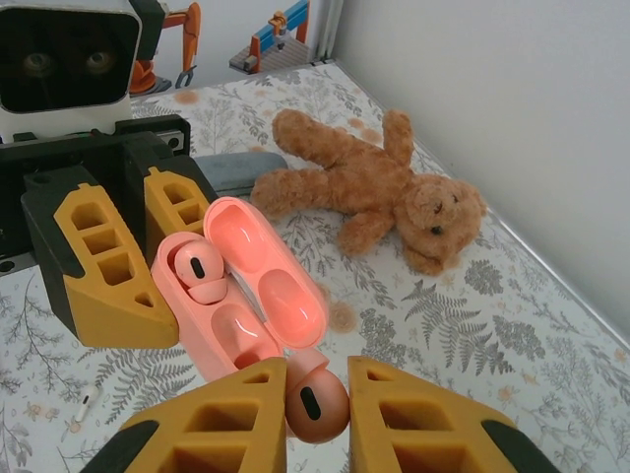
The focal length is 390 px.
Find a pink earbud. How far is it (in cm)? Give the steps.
Position in the image: (200, 268)
Endpoints: (188, 243), (217, 301)
Span in pixels = √((217 - 188)² + (301 - 243)²) = 65 px
Real span ≈ 2.2 cm
Distance from the camera = focal length · real span / span in pixels = 390 · 2.2 / 65 = 13.2 cm
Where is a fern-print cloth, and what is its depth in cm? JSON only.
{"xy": [493, 330], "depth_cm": 50.4}
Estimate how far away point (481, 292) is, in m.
0.538
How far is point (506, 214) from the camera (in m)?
0.675
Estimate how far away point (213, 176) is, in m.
0.529
